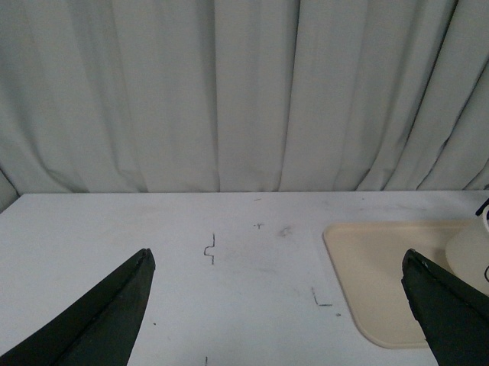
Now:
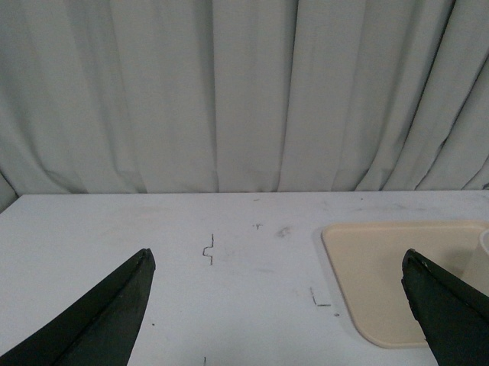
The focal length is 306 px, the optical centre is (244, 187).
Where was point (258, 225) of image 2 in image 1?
[259, 225]
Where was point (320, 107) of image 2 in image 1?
[322, 107]
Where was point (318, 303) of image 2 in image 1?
[319, 302]
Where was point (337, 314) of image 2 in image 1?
[338, 314]
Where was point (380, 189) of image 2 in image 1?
[382, 189]
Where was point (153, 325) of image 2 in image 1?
[154, 324]
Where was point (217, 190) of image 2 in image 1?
[218, 189]
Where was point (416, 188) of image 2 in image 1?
[417, 188]
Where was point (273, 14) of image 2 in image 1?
[275, 14]
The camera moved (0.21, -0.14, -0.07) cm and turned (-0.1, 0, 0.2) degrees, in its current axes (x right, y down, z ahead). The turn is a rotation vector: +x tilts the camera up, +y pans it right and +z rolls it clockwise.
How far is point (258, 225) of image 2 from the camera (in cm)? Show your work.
Match in image 1: (259, 225)
Lens distortion: small
Corrected for the turn = (259, 225) rotated by (0.1, 0, -0.2) degrees = (259, 224)
Shift in x = 259 - 258 = 1 px, too small to triangulate
Depth by eye ≈ 53.9 cm
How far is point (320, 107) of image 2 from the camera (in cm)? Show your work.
Match in image 1: (322, 107)
Lens distortion: small
Corrected for the turn = (322, 107) rotated by (0.1, 0, -0.2) degrees = (322, 106)
Shift in x = 322 - 320 = 2 px, too small to triangulate
Depth by eye ≈ 50.3 cm
